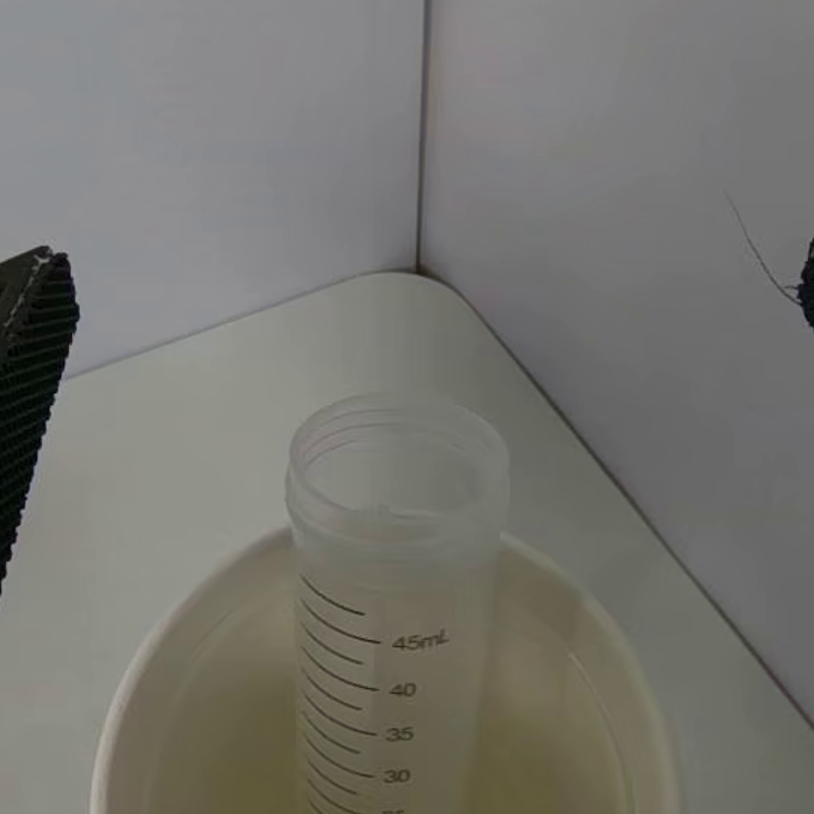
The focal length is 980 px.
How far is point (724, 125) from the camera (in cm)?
18.4
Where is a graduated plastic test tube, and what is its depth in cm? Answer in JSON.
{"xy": [398, 460], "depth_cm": 17.3}
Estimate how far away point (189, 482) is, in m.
0.274
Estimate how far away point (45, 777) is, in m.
0.218
